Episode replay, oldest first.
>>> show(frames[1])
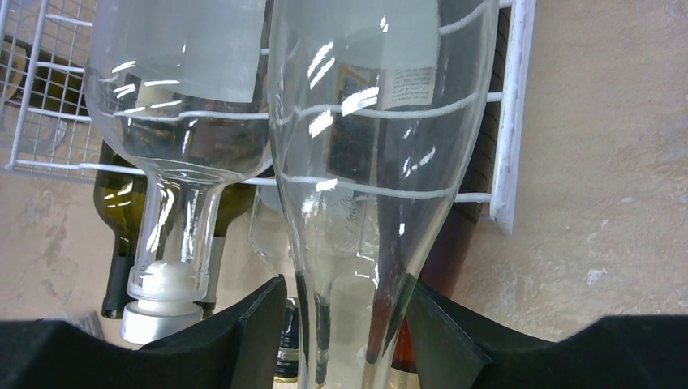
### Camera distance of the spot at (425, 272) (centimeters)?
~20.8 cm

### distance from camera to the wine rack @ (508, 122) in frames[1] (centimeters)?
~11.4 cm

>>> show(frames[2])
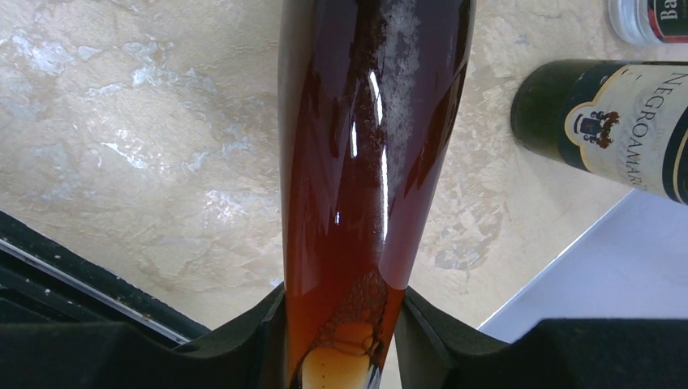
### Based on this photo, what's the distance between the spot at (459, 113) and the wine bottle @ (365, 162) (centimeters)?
~20.2 cm

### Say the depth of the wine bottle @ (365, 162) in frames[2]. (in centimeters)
~8.8 cm

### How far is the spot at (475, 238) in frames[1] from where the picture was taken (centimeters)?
~25.3 cm

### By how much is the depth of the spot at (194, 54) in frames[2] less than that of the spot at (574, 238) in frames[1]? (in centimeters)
3.0 cm

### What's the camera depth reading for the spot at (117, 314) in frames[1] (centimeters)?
~31.5 cm

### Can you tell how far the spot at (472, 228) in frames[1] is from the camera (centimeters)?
~21.4 cm

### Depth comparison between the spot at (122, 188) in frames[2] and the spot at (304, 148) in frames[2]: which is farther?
the spot at (122, 188) in frames[2]

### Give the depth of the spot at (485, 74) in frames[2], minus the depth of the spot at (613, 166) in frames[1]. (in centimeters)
3.5 cm

